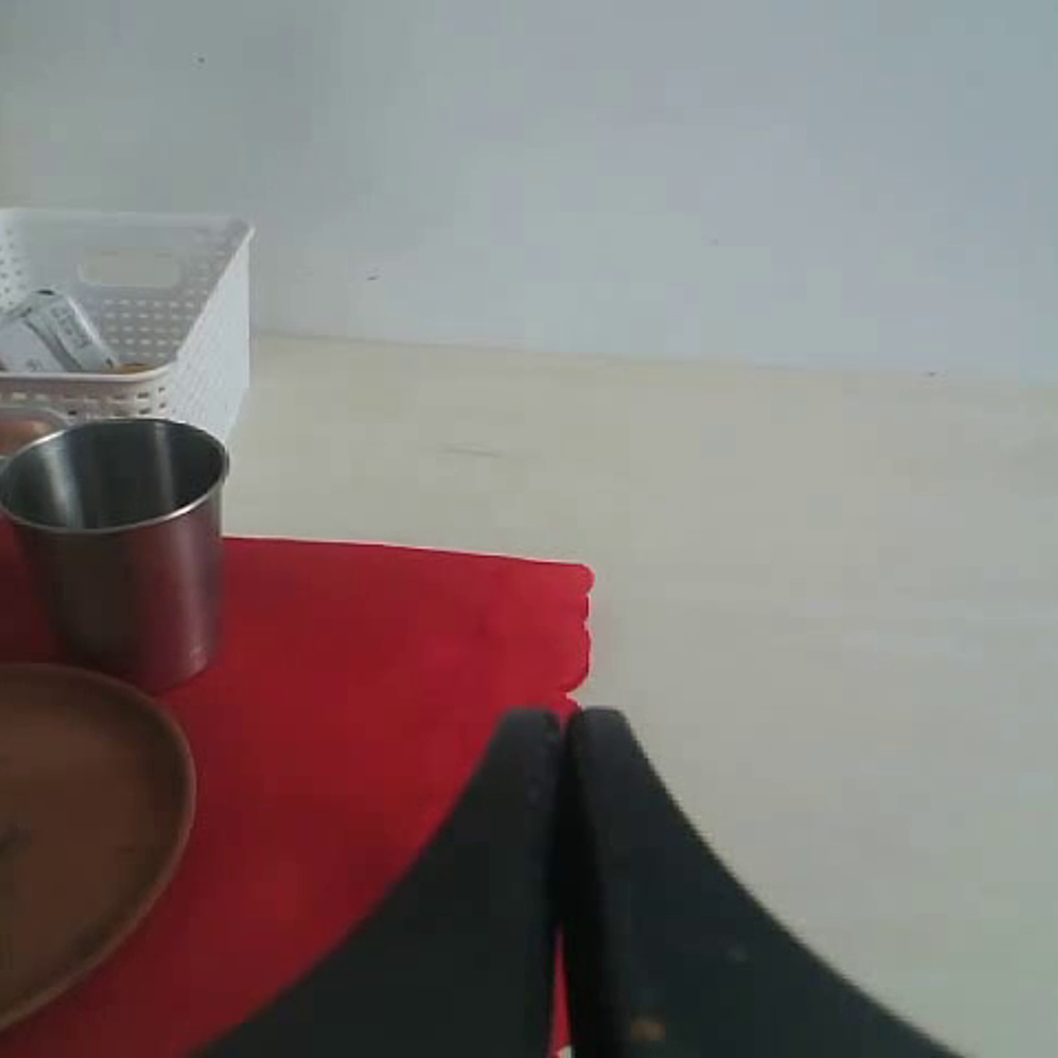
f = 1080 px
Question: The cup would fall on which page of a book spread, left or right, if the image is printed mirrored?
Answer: Right

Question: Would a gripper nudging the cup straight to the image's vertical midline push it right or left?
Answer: Right

